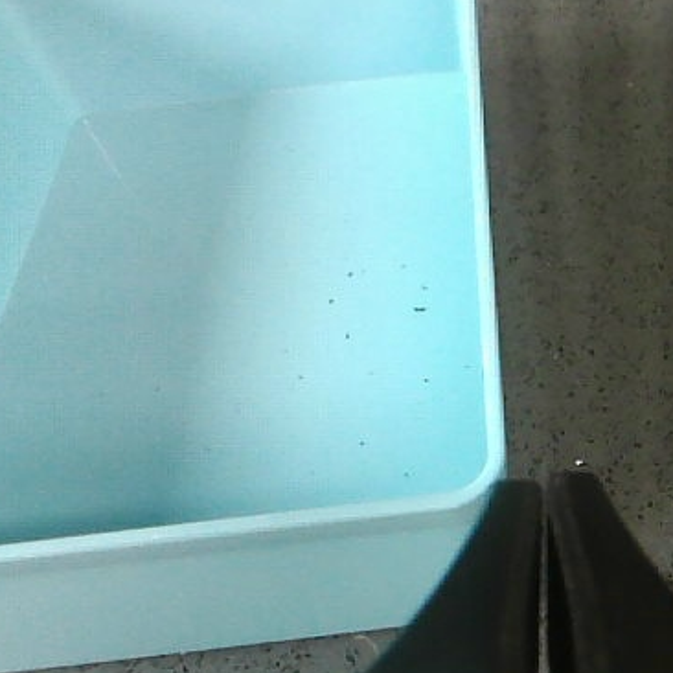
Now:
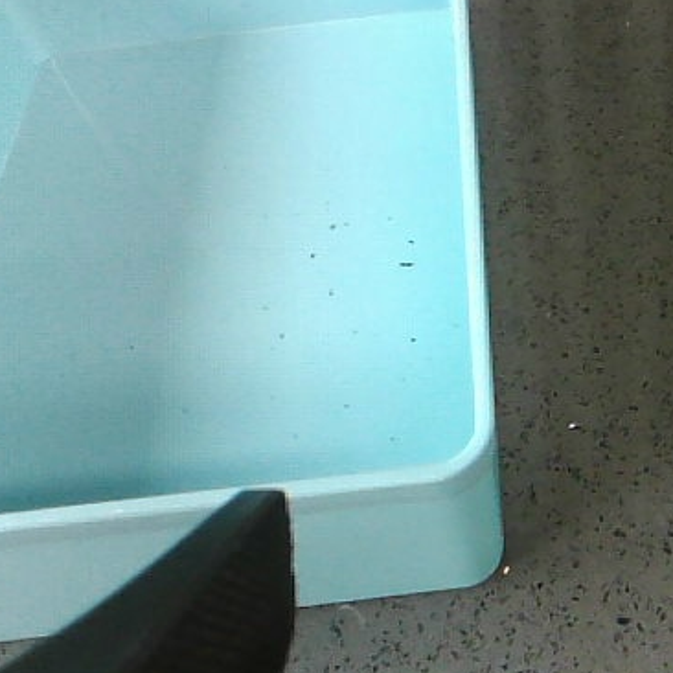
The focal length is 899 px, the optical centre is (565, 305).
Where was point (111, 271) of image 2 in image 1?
[138, 316]
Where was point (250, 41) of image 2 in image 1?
[273, 101]
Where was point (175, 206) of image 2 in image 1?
[200, 256]
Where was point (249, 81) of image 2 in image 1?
[271, 139]
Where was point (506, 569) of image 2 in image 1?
hidden
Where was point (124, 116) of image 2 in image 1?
[152, 172]
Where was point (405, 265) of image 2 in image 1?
[419, 310]
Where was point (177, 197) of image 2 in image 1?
[202, 247]
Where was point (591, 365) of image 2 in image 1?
[596, 404]
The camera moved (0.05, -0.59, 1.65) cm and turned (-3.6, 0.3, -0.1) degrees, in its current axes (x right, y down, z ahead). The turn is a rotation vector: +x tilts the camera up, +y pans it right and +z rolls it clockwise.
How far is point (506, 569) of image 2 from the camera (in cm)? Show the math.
Match in image 1: hidden, so can't triangulate
Depth ≈ 29.4 cm
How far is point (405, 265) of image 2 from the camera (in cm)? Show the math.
Match in image 1: (419, 310)
Lens distortion: small
With the camera's turn undone = (419, 310) rotated by (3.6, -0.3, 0.1) degrees = (414, 253)
Disparity in y = 253 - 265 = -12 px
Pixels from centre = 253 - 305 = -52 px
Depth = (focal length × move down - pixels from centre × move ahead) / disparity = (899 × (-0.59) - (-52) × 1.65) / (-12) = (-530.41 - (-85.8)) / (-12) = -444.61 / (-12) = 37.1 cm
